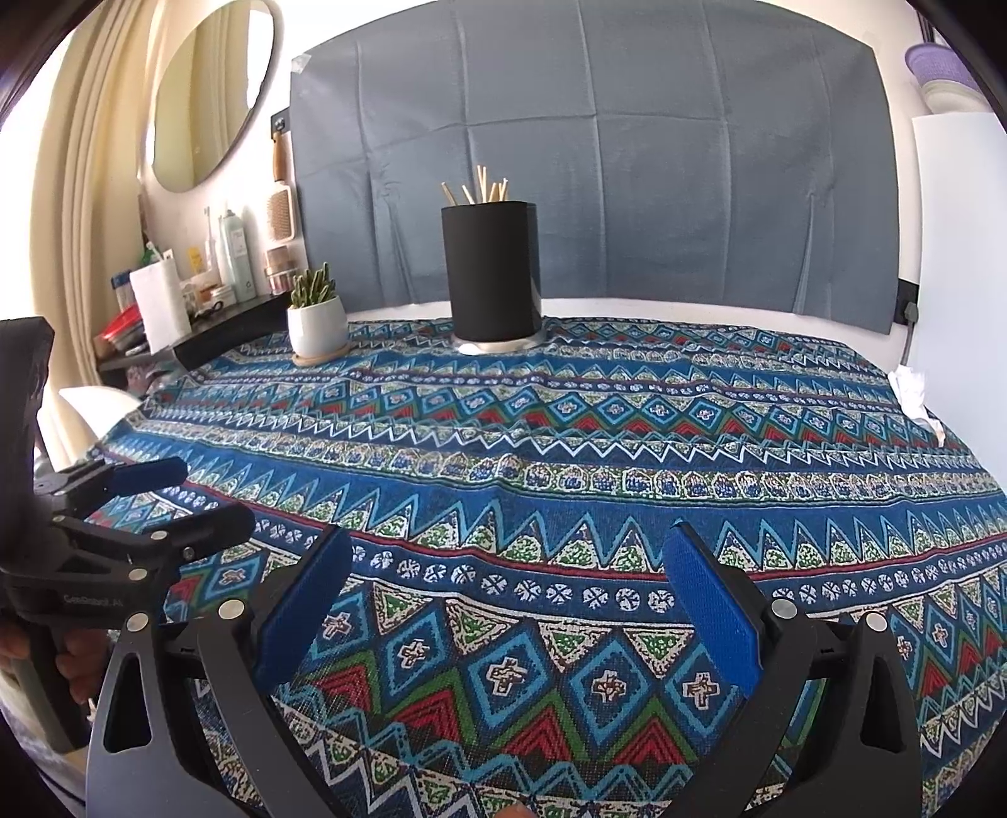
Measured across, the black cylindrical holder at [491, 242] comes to 99 millimetres.
